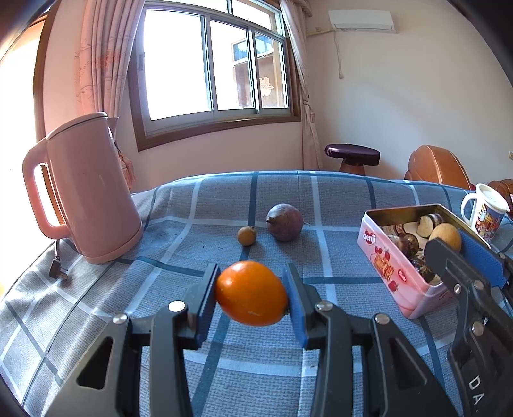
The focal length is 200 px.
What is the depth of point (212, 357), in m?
0.135
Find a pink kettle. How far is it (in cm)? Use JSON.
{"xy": [87, 189], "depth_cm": 21.0}
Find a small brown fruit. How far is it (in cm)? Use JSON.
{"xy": [247, 235], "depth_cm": 26.3}
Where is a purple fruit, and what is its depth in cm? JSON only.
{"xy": [284, 222], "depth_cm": 24.8}
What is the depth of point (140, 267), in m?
0.223
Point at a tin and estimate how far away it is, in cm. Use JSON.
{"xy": [385, 266], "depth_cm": 18.2}
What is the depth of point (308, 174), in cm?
33.3
